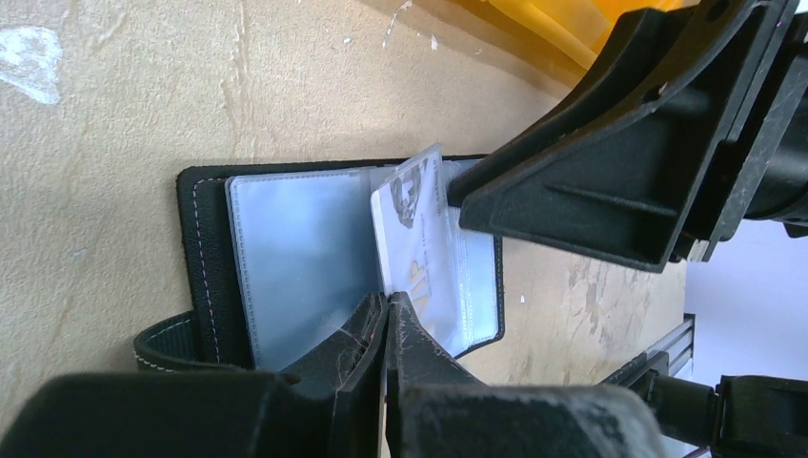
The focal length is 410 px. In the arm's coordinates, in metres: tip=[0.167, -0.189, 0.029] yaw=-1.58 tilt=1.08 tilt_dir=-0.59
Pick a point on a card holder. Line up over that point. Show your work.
Card holder: pixel (220, 322)
Where the gripper would land: (348, 295)
Error right in the image: about -0.052 m
Error up in the image: about -0.002 m
Image right, in the arm's axes = (cos(yaw), sin(yaw)) = (cos(-1.58), sin(-1.58)) = (-0.009, -1.000)
Image up, in the arm's axes = (-sin(yaw), cos(yaw)) = (1.000, -0.009)
Move = error right * image right + error up * image up = -0.052 * (-0.009, -1.000) + (-0.002) * (1.000, -0.009) = (-0.002, 0.052) m
Goal = tip + move = (0.167, -0.189) + (-0.002, 0.052) = (0.165, -0.137) m
Distance to move = sqrt((-0.002)^2 + 0.052^2) = 0.052 m
Lined up already (within 0.02 m)? 0.052 >= 0.02, so no
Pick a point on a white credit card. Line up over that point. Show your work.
White credit card: pixel (408, 202)
Where the gripper would land: (348, 295)
Error right in the image: about 0.010 m
Error up in the image: about 0.036 m
Image right, in the arm's axes = (cos(yaw), sin(yaw)) = (cos(-1.58), sin(-1.58)) = (-0.009, -1.000)
Image up, in the arm's axes = (-sin(yaw), cos(yaw)) = (1.000, -0.009)
Move = error right * image right + error up * image up = 0.010 * (-0.009, -1.000) + 0.036 * (1.000, -0.009) = (0.036, -0.010) m
Goal = tip + move = (0.167, -0.189) + (0.036, -0.010) = (0.203, -0.199) m
Distance to move = sqrt(0.036^2 + (-0.010)^2) = 0.037 m
Lined up already (within 0.02 m)? 0.037 >= 0.02, so no
